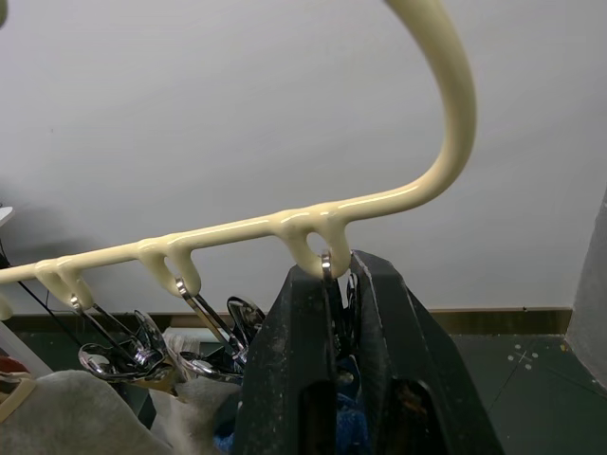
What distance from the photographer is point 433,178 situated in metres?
0.074

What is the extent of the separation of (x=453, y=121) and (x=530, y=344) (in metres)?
1.139

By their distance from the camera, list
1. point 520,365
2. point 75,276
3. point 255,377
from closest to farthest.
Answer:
point 255,377 < point 75,276 < point 520,365

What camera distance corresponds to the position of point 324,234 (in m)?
0.082

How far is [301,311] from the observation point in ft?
0.237

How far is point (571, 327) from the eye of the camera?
928 millimetres

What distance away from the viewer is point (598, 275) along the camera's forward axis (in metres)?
0.791

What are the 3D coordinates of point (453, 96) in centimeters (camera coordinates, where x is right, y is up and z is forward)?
(2.8, 2.4, 7.0)

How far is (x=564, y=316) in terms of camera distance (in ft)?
3.165

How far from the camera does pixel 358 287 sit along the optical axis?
86 millimetres

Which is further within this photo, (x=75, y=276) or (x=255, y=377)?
(x=75, y=276)

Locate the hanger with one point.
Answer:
(450, 114)

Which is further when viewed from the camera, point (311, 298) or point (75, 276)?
point (75, 276)

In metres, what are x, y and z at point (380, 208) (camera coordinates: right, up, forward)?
(0.016, 0.003, 0.078)

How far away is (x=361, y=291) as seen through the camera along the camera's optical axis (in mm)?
83

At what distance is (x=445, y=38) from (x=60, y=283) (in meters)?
0.119
